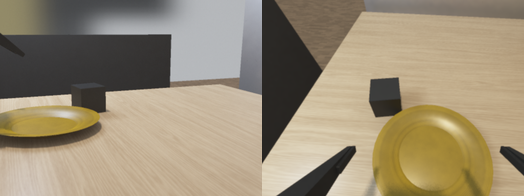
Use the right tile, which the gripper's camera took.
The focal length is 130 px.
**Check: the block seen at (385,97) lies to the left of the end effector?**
yes

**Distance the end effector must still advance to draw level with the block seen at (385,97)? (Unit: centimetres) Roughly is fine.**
around 12cm

